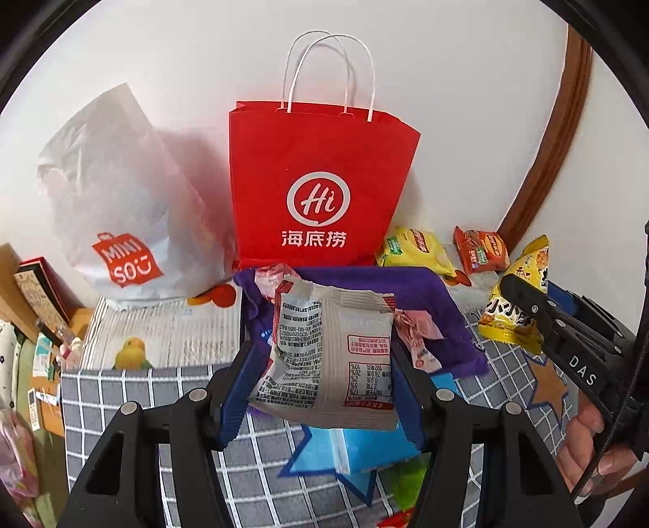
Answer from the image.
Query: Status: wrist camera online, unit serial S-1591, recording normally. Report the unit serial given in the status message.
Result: The unit serial is S-1591.
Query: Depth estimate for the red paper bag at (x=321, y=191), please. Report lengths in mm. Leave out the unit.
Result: 304
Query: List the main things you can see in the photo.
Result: Shopping bags, snack packets, purple cloth, checked cloth, gripper, hand
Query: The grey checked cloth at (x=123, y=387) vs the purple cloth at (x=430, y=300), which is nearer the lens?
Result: grey checked cloth
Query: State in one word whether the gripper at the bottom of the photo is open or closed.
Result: Open
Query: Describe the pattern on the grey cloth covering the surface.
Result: Checked with pale lines
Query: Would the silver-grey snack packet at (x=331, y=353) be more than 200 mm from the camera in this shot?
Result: No.
